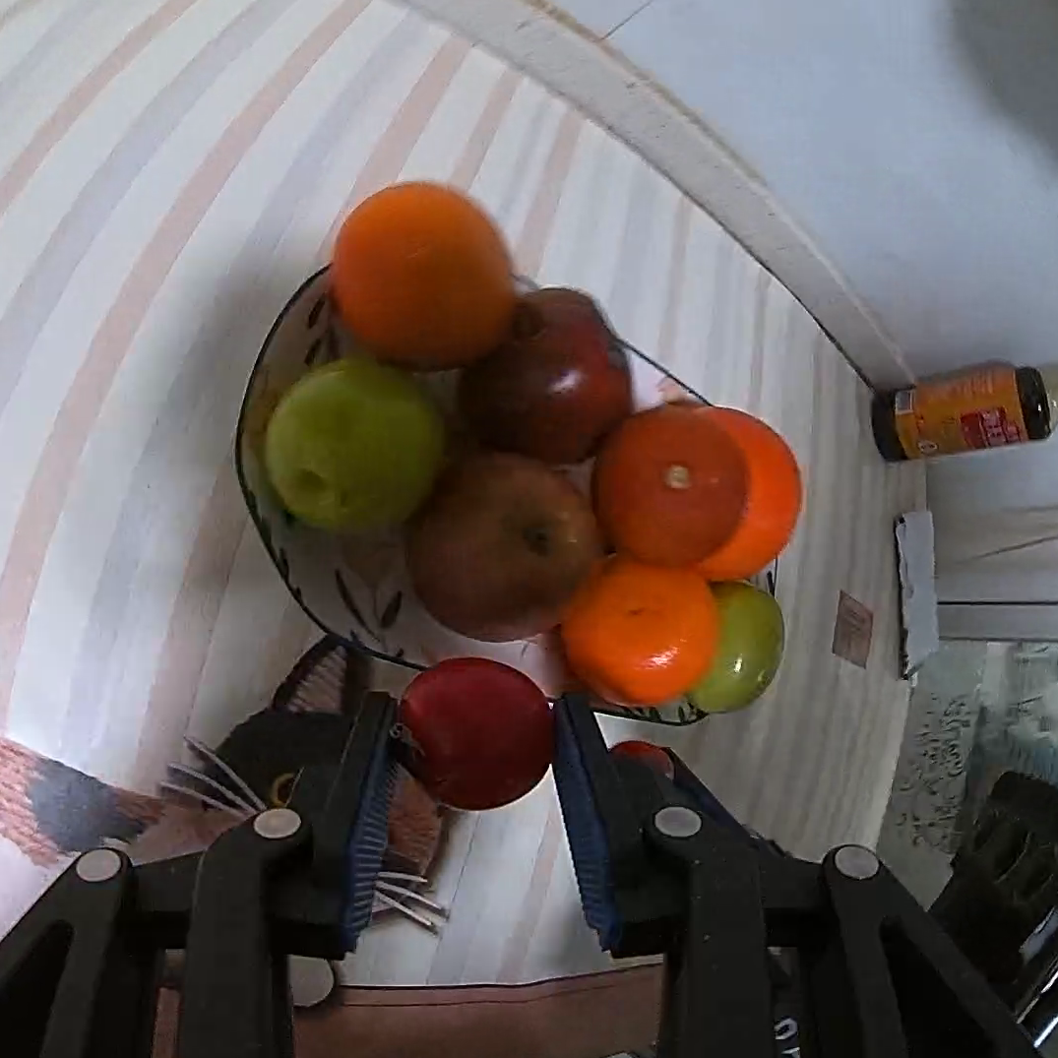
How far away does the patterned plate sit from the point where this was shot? around 20.5 centimeters
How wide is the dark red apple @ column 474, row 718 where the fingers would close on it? around 2.9 centimeters
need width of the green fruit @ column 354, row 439 around 5.1 centimeters
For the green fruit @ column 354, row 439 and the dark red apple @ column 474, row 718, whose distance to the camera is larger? the green fruit
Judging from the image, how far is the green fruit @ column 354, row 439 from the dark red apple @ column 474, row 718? around 8.6 centimeters
